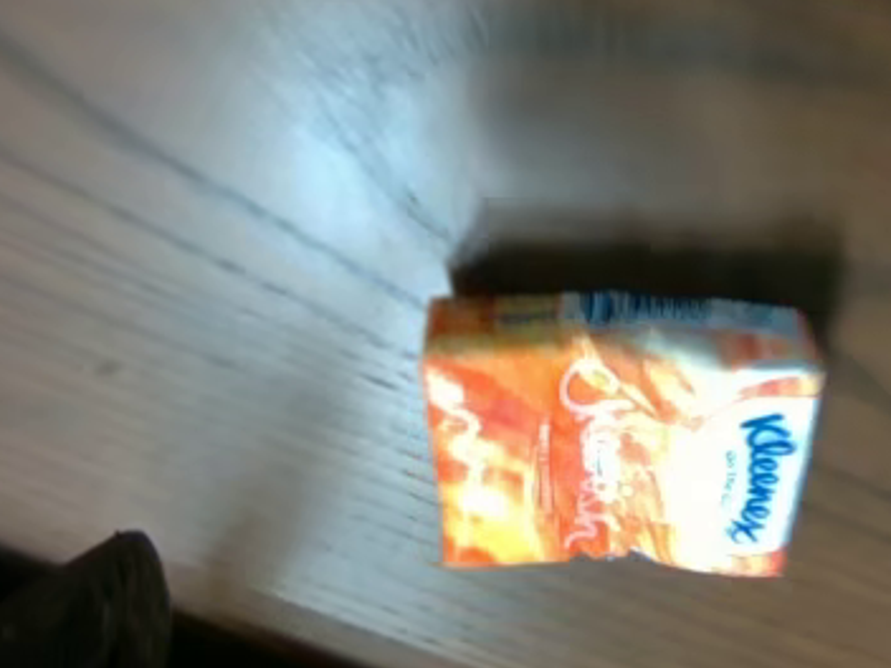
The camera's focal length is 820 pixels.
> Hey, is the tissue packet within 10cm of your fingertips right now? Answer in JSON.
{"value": true}
